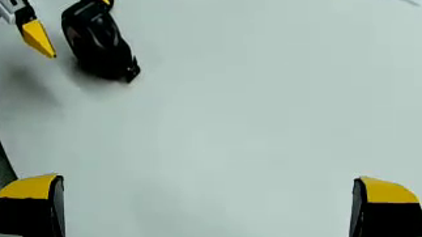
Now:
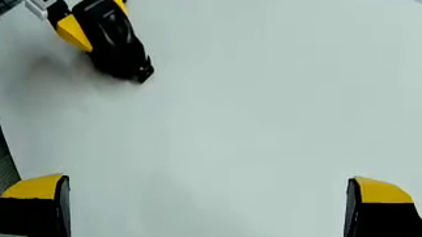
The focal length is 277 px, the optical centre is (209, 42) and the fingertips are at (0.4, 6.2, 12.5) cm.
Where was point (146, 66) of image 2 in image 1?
[133, 67]
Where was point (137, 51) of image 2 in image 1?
[124, 53]
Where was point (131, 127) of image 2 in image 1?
[121, 126]
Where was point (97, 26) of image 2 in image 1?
[86, 30]
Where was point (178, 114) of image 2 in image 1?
[165, 113]
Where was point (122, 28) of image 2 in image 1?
[109, 31]
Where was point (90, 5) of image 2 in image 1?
[79, 10]
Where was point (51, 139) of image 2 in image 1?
[45, 141]
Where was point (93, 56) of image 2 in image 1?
[80, 59]
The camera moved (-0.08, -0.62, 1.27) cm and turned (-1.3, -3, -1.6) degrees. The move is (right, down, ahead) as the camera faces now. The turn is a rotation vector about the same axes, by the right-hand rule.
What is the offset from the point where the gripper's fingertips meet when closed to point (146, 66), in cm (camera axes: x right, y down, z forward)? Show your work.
In image 1: (133, 67)
Lens distortion: small
Corrected for the turn = (133, 67) rotated by (1.3, 3, 1.6) degrees = (148, 58)
Disparity in y = 58 − 66 = -8 px, too small to triangulate
Depth ≈ 29.3 cm
Right of the camera ≈ -6.7 cm
Down from the camera ≈ 2.7 cm
From the fingertips = (right, down, depth) − fingertips = (-6.7, 2.7, 29.3) − (0.4, 6.2, 12.5) = (-7.1, -3.5, 16.8) cm
Would closing now pinch that exact spot? no
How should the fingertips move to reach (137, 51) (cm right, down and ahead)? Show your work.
In image 1: (124, 53)
Lens distortion: small
Corrected for the turn = (124, 53) rotated by (1.3, 3, 1.6) degrees = (139, 44)
Disparity in y = 44 − 51 = -7 px, too small to triangulate
Depth ≈ 28.8 cm
Right of the camera = (x − centre x) × depth ÷ focal length = (137 − 209) × 28.8 ÷ 277 = -7.5 cm
Down from the camera = (y − centre y) × depth ÷ focal length = (51 − 42) × 28.8 ÷ 277 = 0.9 cm
From the fingertips = (right, down, depth) − fingertips = (-7.5, 0.9, 28.8) − (0.4, 6.2, 12.5) = (-7.9, -5.3, 16.3) cm
Would closing now pinch that exact spot? no
